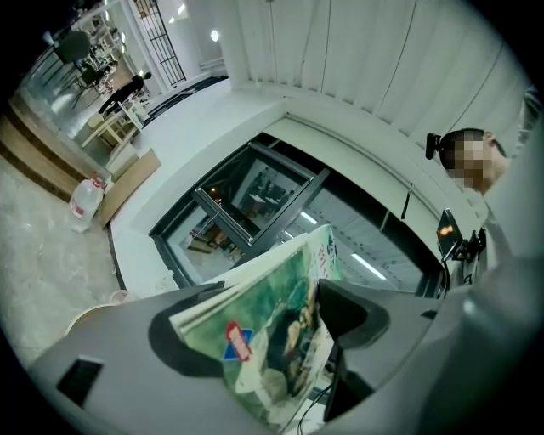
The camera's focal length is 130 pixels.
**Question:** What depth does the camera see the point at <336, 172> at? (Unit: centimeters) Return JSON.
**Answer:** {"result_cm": 115.2}

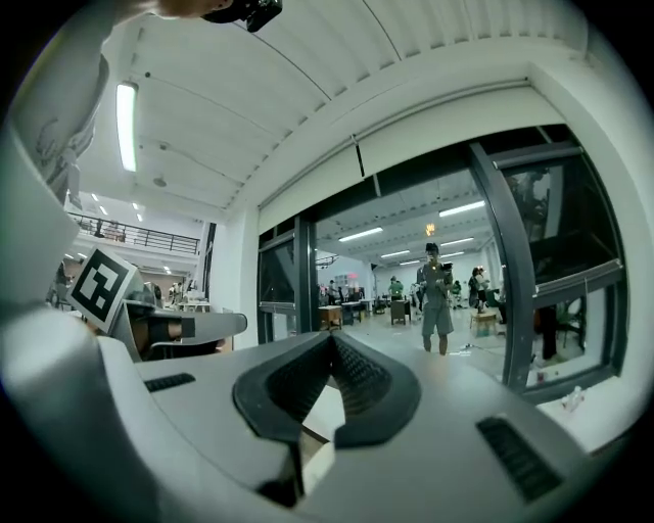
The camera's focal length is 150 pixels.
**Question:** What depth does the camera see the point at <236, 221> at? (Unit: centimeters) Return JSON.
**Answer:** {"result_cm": 229.0}

